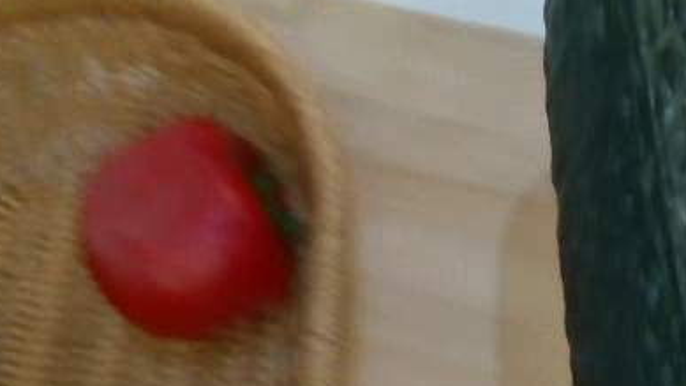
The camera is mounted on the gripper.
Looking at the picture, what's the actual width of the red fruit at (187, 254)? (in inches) 2.6
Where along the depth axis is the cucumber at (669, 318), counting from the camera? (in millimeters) 154
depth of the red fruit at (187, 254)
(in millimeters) 343
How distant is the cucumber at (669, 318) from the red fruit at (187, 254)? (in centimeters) 22.8
